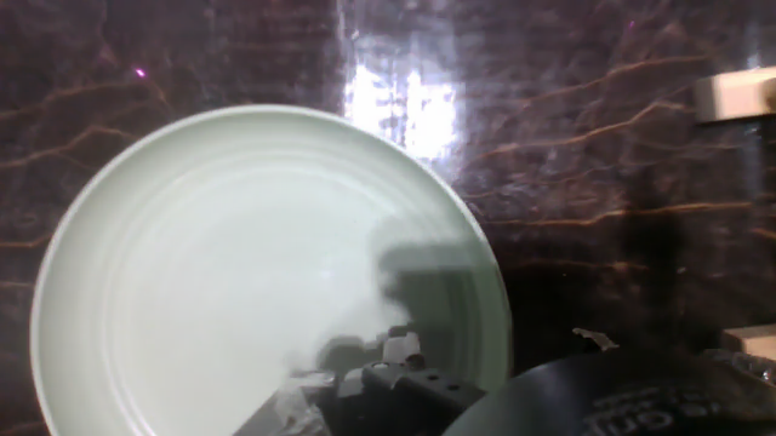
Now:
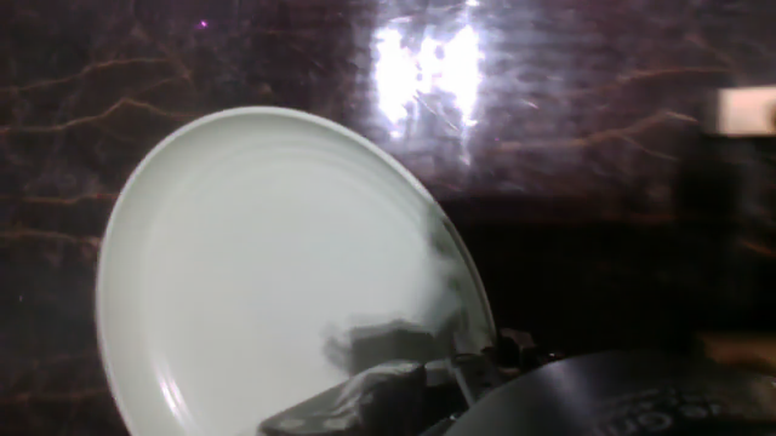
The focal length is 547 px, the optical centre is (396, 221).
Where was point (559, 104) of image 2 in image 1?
[553, 102]
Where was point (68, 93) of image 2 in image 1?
[30, 125]
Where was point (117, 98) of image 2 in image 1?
[85, 126]
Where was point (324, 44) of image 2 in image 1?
[308, 56]
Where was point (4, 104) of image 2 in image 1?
out of view
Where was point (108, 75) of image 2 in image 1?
[74, 102]
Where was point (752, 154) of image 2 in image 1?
[741, 138]
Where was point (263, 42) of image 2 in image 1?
[243, 58]
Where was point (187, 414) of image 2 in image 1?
out of view
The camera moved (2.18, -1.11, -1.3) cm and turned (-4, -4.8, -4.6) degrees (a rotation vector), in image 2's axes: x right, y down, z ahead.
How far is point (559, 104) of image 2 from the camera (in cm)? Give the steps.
In image 1: (553, 102)
Lens distortion: small
Corrected for the turn = (553, 102) rotated by (4, 4.8, 4.6) degrees = (618, 73)
Disparity in x = 618 - 559 = 59 px
Pixels from centre = 618 - 396 = 222 px
Depth = (focal length * move right - pixels from centre * move ahead) / disparity = (547 * 2.18 - 222 * (-1.3)) / 59 = (1192.46 - (-288.6)) / 59 = 1481.06 / 59 = 25.1 cm
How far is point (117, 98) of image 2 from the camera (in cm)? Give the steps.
In image 1: (85, 126)
Lens distortion: small
Corrected for the turn = (85, 126) rotated by (4, 4.8, 4.6) degrees = (148, 69)
Disparity in x = 148 - 117 = 31 px
Pixels from centre = 148 - 396 = -248 px
Depth = (focal length * move right - pixels from centre * move ahead) / disparity = (547 * 2.18 - (-248) * (-1.3)) / 31 = (1192.46 - 322.4) / 31 = 870.06 / 31 = 28.1 cm
